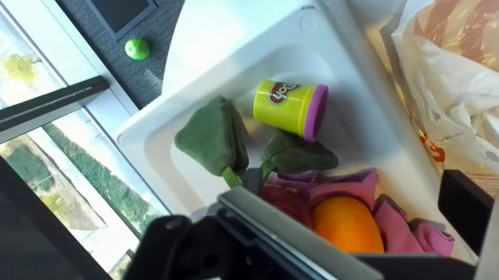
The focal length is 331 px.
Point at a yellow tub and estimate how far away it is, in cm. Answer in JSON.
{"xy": [283, 110], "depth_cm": 27.3}
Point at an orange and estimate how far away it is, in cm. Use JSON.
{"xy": [347, 226], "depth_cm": 28.5}
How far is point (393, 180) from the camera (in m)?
0.321
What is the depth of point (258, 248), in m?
0.093
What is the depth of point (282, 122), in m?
0.277
